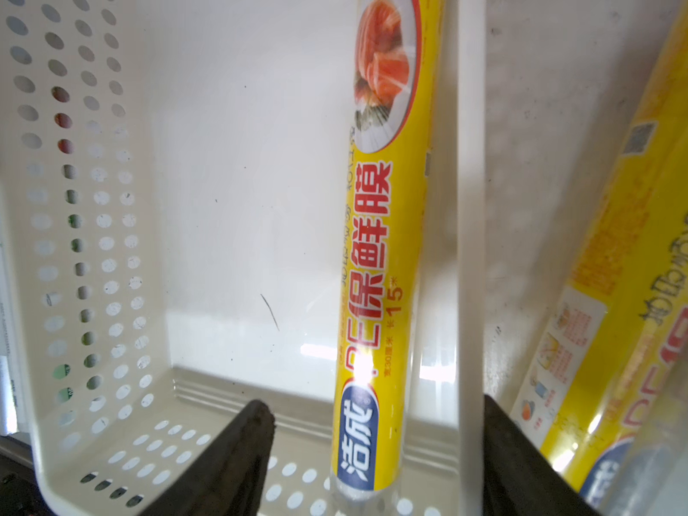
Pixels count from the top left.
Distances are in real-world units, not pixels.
Based on this photo, what's the distance between the spot at pixel column 221, row 344 and the spot at pixel column 137, row 173?
5.1 inches
Can you measure the spot at pixel column 358, row 410 to the spot at pixel column 581, row 311?
4.1 inches
Estimate the true distance between the spot at pixel column 508, row 169 and the spot at pixel column 131, row 137.
9.6 inches
Depth to the spot at pixel column 131, row 137, please.
8.3 inches
How far is the spot at pixel column 581, row 311 from me, looking through this camera?
4.3 inches
In this picture, how far from the camera is the spot at pixel column 137, row 173?
8.5 inches
